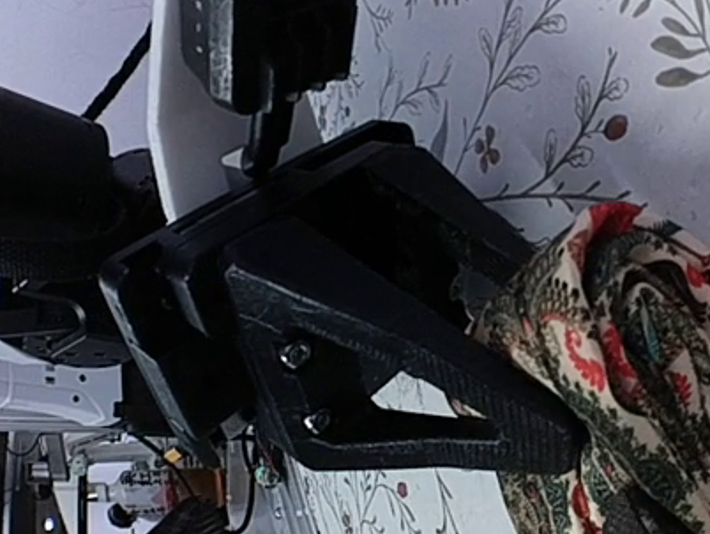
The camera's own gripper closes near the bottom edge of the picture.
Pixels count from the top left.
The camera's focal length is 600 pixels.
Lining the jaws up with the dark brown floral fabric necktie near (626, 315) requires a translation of 33 millimeters to the right and 34 millimeters up.
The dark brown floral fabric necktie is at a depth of 90 millimeters.
